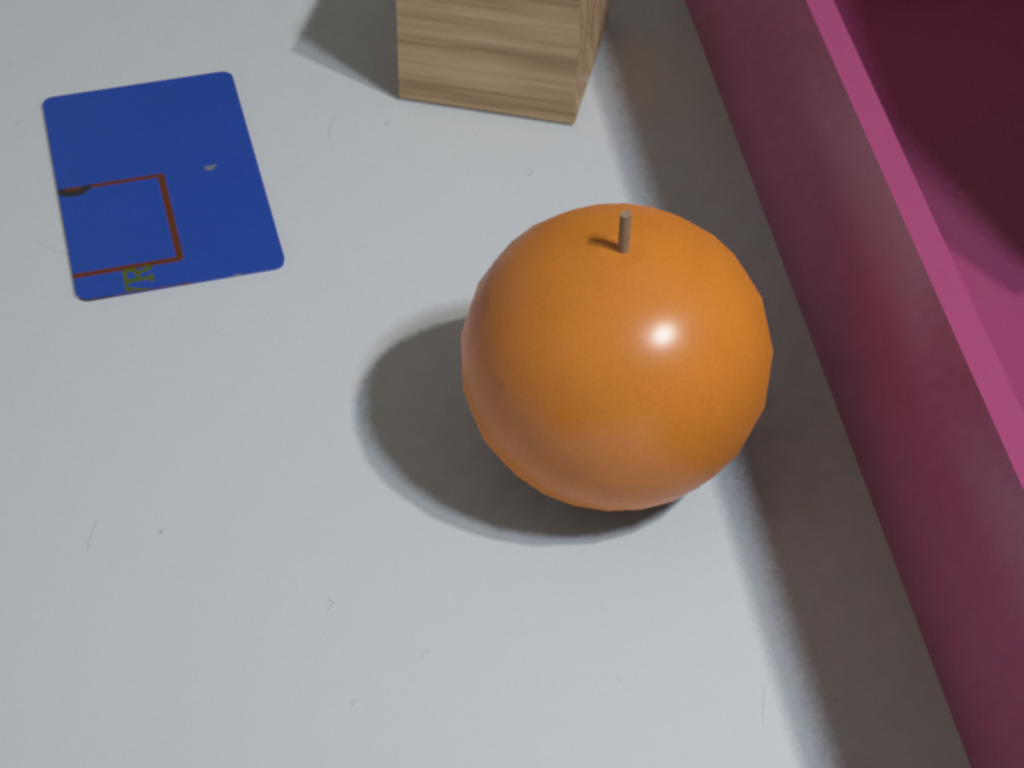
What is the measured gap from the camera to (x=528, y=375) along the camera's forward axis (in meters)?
0.430

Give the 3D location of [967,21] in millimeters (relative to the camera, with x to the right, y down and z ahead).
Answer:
(135, -107, 600)

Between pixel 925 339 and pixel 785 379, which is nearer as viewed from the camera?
pixel 925 339

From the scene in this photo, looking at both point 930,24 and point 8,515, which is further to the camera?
point 930,24

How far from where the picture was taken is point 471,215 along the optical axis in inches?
21.29

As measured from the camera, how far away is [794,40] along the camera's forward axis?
19.55 inches

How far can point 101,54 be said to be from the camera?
0.588 meters

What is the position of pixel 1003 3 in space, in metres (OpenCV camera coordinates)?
(0.147, -0.114, 0.607)

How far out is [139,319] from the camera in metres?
0.511

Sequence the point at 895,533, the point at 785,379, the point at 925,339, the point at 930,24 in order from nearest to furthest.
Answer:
1. the point at 925,339
2. the point at 895,533
3. the point at 785,379
4. the point at 930,24

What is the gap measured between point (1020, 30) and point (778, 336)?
0.152 meters

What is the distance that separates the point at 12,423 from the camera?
486mm

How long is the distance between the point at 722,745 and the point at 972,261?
0.166 meters

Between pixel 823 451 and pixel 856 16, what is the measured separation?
6.87 inches

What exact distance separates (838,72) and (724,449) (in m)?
0.093

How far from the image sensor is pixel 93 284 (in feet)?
1.702

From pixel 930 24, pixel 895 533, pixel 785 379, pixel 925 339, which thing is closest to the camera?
pixel 925 339

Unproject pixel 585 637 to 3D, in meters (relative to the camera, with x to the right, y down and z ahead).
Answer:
(0.016, 0.055, 0.443)

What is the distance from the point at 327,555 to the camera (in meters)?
0.459

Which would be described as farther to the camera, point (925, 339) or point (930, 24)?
point (930, 24)

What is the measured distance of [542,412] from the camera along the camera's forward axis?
1.412ft

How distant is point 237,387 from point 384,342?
39mm

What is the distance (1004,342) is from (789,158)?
0.071 meters
